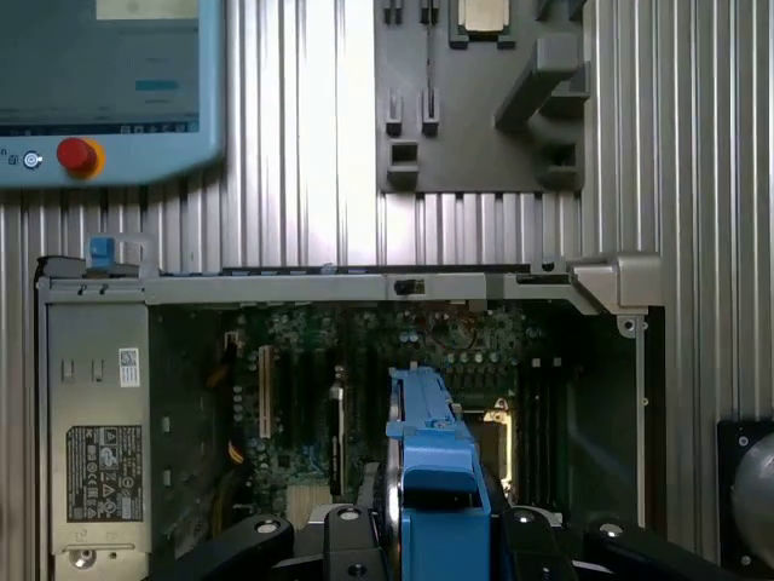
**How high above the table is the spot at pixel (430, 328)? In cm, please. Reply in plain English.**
Measured up from the table, the spot at pixel (430, 328) is at 1.6 cm.

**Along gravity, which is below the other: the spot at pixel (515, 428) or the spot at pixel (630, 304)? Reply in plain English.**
The one that's lower is the spot at pixel (515, 428).

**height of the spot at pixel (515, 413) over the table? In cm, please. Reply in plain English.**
Relative to the table, the height of the spot at pixel (515, 413) is 1.7 cm.

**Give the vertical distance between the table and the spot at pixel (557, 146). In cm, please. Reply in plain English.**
Measured up from the table, the spot at pixel (557, 146) is at 3.5 cm.

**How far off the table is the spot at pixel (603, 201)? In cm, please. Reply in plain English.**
Relative to the table, the height of the spot at pixel (603, 201) is 0.0 cm.

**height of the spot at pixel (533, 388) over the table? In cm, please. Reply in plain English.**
Measured up from the table, the spot at pixel (533, 388) is at 1.8 cm.

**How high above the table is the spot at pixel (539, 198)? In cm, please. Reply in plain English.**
Measured up from the table, the spot at pixel (539, 198) is at 0.0 cm.

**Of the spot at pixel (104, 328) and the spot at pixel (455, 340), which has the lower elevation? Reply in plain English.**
Of the spot at pixel (104, 328) and the spot at pixel (455, 340), the spot at pixel (455, 340) is lower.

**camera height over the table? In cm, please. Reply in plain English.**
The lens's height over the table is 47.7 cm.

